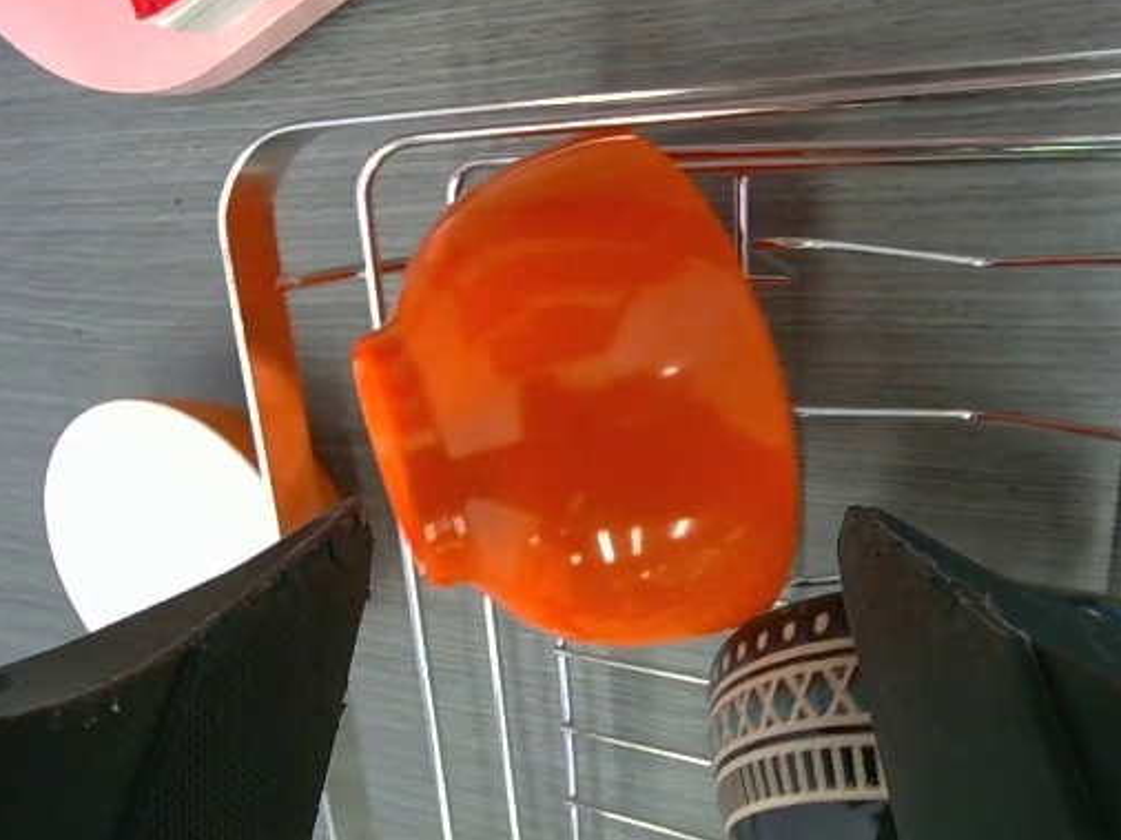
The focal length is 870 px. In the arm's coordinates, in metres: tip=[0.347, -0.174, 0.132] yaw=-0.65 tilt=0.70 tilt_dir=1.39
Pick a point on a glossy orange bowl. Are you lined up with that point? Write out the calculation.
Glossy orange bowl: pixel (570, 382)
Spot straight below the gripper: (614, 525)
Gap right in the picture: about -0.007 m
Gap up in the picture: about 0.025 m
Picture right, in the arm's axes = (cos(yaw), sin(yaw)) = (cos(-0.65), sin(-0.65)) = (0.796, -0.605)
Picture up, in the arm's axes = (-sin(yaw), cos(yaw)) = (0.605, 0.796)
Move = gap right * picture right + gap up * picture up = -0.007 * (0.796, -0.605) + 0.025 * (0.605, 0.796) = (0.010, 0.024) m
New position = tip + move = (0.347, -0.174) + (0.010, 0.024) = (0.357, -0.150) m
Distance to move = sqrt(0.010^2 + 0.024^2) = 0.026 m
Lined up (within 0.02 m)? 0.026 >= 0.02, so no
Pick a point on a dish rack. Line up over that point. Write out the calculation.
Dish rack: pixel (732, 136)
Spot straight below the gripper: (614, 525)
Gap right in the picture: about -0.008 m, after correcting for the viewing angle (in raw pixels, the point is right of the landing spot)
Gap up in the picture: about 0.069 m
Picture right, in the arm's axes = (cos(yaw), sin(yaw)) = (cos(-0.65), sin(-0.65)) = (0.796, -0.605)
Picture up, in the arm's axes = (-sin(yaw), cos(yaw)) = (0.605, 0.796)
Move = gap right * picture right + gap up * picture up = -0.008 * (0.796, -0.605) + 0.069 * (0.605, 0.796) = (0.035, 0.060) m
New position = tip + move = (0.347, -0.174) + (0.035, 0.060) = (0.382, -0.114) m
Distance to move = sqrt(0.035^2 + 0.060^2) = 0.069 m
Lined up already (within 0.02 m)? 0.069 >= 0.02, so no
